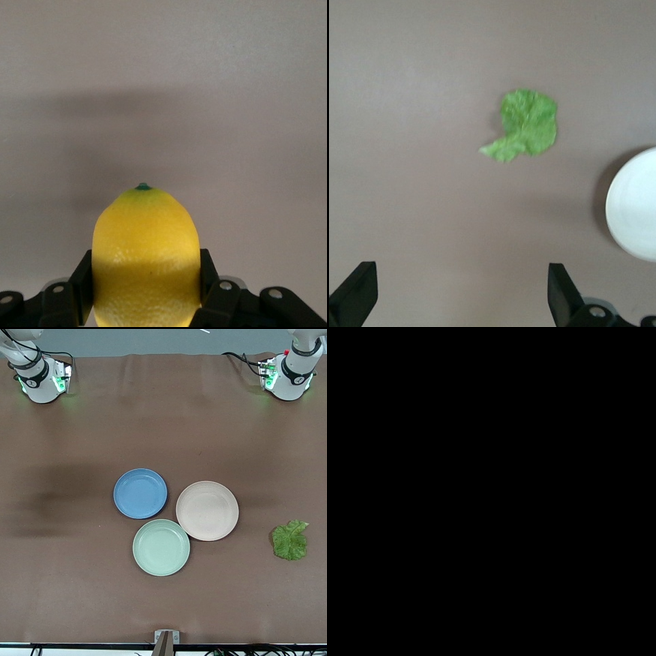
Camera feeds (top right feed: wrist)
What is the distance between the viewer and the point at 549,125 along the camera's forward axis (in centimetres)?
57.8

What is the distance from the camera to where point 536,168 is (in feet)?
1.95

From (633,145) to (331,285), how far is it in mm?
723

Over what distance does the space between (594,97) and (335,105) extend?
52.1cm

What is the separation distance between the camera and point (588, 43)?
22.00 inches

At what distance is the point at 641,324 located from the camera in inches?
3.87

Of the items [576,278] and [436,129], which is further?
[576,278]

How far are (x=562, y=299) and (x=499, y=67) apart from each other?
510 millimetres

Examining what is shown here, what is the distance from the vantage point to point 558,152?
1.935 ft

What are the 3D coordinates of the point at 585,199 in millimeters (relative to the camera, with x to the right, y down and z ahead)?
(191, 75, 602)

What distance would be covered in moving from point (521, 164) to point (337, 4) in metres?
0.48

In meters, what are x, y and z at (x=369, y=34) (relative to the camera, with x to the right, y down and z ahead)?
(-0.241, -0.253, 0.564)

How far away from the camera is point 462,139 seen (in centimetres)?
59.0

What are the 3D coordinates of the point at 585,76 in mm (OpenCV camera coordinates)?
(178, -168, 568)

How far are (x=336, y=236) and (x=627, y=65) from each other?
0.70 m

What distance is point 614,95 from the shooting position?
572mm

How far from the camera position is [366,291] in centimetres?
13.4

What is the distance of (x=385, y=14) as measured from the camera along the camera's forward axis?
55.8 cm

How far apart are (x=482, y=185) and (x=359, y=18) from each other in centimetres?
41.0

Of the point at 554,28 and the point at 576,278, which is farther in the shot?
the point at 576,278

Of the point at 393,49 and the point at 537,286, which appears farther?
the point at 537,286
